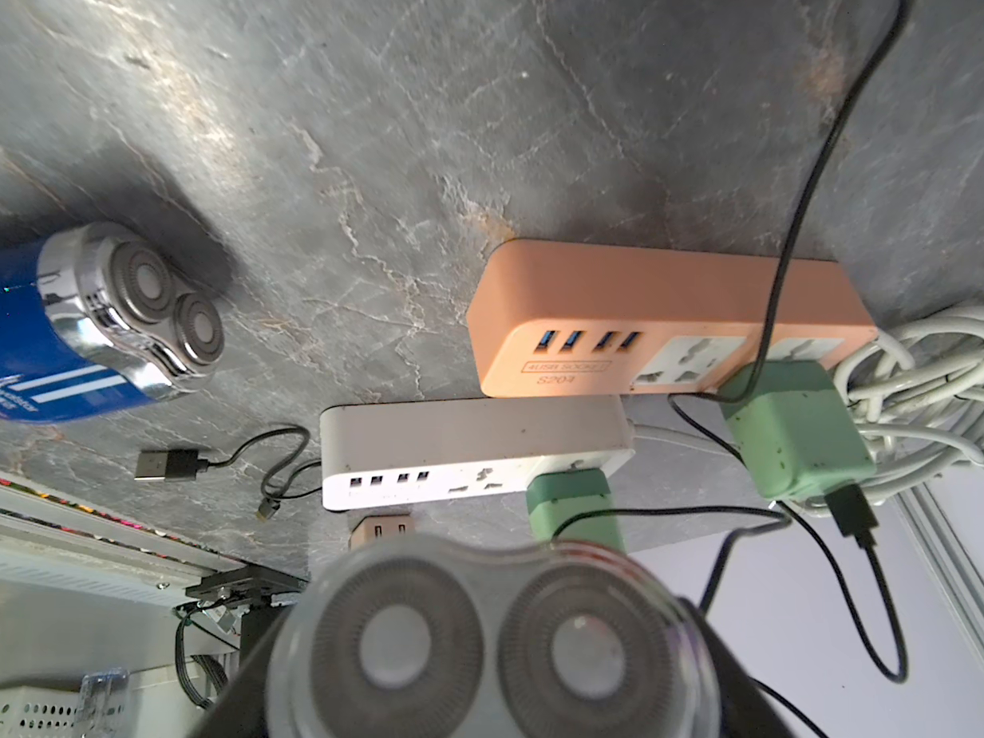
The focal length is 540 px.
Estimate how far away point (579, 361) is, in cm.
18.9
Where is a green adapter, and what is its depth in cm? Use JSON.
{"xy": [798, 440], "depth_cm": 19.9}
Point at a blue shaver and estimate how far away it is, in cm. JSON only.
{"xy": [59, 329], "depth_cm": 13.0}
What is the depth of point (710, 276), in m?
0.196
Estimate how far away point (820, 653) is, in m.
0.683
